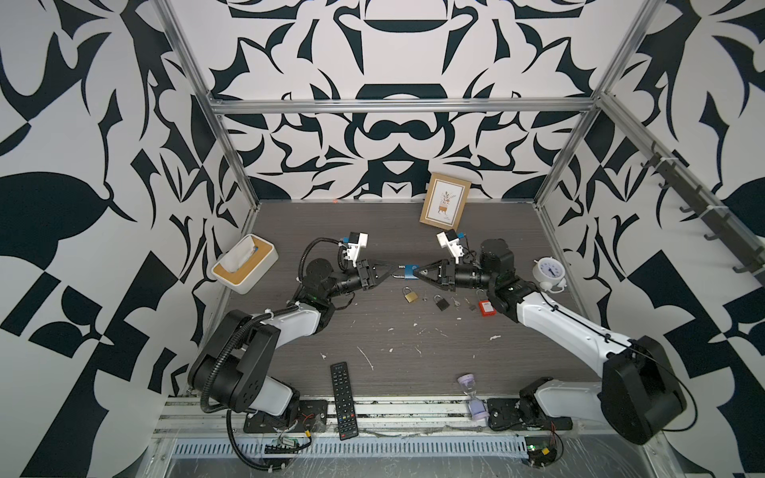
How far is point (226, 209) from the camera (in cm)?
109.0
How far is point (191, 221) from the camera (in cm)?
88.9
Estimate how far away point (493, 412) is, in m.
0.75
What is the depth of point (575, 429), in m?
0.73
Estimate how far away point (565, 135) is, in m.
1.07
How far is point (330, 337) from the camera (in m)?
0.89
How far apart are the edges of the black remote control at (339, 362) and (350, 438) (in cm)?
17.5
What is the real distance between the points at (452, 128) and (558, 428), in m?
0.92
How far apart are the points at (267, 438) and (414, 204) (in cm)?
91.6
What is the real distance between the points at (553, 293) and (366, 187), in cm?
77.8
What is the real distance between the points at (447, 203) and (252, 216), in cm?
79.1
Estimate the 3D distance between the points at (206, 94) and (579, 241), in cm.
129.0
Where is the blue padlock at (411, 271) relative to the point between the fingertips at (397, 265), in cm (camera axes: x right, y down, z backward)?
3.4, 1.3, 1.4
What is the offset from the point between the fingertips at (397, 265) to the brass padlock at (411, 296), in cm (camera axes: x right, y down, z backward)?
5.6, 12.3, -21.3
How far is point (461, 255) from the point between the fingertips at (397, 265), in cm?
16.1
